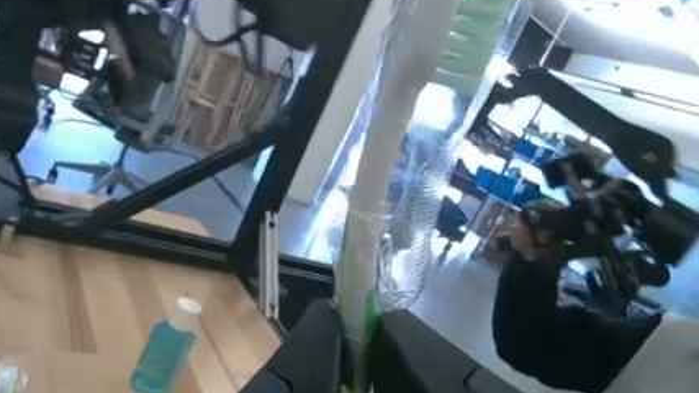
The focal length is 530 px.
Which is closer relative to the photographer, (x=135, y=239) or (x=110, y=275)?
(x=110, y=275)

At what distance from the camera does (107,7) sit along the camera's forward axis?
1.033 feet

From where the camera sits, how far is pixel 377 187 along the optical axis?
95 mm

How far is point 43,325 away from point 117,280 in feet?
0.442

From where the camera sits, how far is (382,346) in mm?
86

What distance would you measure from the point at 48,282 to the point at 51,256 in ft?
0.197

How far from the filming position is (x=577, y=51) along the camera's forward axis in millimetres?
5361

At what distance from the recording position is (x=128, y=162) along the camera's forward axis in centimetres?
321.8

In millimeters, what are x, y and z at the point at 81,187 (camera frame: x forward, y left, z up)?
(2870, 1509, 52)

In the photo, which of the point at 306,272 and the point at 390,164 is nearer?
the point at 390,164

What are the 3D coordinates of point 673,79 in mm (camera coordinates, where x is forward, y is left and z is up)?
(4950, -2864, 1031)

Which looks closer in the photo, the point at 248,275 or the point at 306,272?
the point at 248,275

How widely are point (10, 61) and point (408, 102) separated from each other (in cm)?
55.9

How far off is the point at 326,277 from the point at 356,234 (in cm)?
78.5

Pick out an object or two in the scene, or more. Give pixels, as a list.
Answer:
- wrapped green toothbrush (413, 136)

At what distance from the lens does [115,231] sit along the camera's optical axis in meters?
0.665

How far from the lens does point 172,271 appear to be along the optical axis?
0.682 m

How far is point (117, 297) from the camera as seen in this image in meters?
0.558
